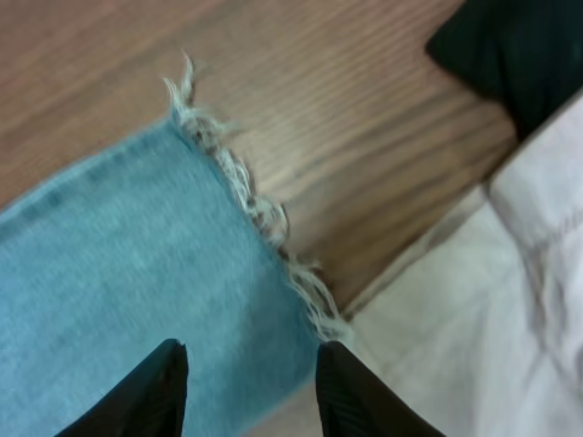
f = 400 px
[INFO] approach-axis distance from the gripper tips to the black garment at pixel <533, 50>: 0.084 m
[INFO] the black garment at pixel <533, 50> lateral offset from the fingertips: 0.103 m right
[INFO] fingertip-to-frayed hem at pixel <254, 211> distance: 0.095 m
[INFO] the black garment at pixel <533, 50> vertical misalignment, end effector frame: 0.067 m up
